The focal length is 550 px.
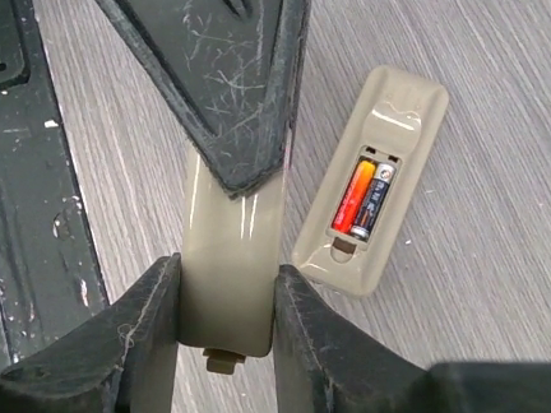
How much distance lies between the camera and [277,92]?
0.387ft

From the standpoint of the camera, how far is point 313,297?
4.49 inches

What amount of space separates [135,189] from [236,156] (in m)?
0.221

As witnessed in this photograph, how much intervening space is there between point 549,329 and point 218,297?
0.796 feet

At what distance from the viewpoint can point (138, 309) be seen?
10.3 centimetres

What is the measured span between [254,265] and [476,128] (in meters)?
0.246

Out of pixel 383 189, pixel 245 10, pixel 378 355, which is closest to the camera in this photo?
pixel 378 355

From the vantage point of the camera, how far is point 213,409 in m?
0.296

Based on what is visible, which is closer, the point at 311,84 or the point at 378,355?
the point at 378,355

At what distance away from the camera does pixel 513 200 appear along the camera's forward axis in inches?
12.72

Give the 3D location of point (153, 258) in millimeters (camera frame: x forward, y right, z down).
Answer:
(317, -71, 30)

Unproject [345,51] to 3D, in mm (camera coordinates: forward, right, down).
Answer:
(347, 42, -96)

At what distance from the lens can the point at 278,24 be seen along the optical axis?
0.116 metres

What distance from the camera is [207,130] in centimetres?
11.8

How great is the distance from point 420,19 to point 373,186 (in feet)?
0.400

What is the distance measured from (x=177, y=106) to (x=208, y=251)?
3.4 cm

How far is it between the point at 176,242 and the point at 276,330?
0.193 meters

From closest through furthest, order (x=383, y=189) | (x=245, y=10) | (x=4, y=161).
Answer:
(x=245, y=10)
(x=383, y=189)
(x=4, y=161)

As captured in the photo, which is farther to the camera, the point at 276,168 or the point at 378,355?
the point at 276,168

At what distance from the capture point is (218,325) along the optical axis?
13.0 centimetres

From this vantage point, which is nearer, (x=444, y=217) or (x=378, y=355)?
(x=378, y=355)

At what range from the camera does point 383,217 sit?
301 mm

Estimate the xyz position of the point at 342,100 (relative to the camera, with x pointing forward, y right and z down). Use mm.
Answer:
(339, 40, -65)
